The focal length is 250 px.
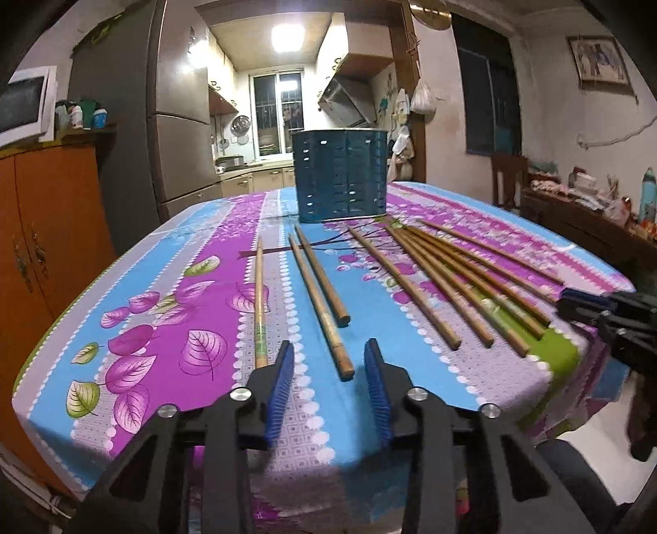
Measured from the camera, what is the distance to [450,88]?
1.222 metres

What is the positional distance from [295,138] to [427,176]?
144.6cm

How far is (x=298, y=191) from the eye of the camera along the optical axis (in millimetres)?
369

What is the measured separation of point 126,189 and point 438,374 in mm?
1086

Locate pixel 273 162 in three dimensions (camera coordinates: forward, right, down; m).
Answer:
(3.069, -0.721, -1.559)

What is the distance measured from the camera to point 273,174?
9.749 feet

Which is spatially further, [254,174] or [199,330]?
[254,174]

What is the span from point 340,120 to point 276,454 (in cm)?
352.4

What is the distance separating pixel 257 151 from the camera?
3.179m

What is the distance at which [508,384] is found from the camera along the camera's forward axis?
0.102m

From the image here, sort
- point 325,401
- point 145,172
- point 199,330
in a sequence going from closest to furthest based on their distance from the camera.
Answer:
point 325,401 → point 199,330 → point 145,172

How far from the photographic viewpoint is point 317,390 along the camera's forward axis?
118 millimetres

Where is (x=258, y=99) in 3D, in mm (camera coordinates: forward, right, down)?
(2870, -991, -2595)

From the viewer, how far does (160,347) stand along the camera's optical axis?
145 millimetres

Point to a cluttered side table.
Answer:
(591, 206)

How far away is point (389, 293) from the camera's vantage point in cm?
19.4

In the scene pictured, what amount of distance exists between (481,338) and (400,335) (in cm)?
5.4
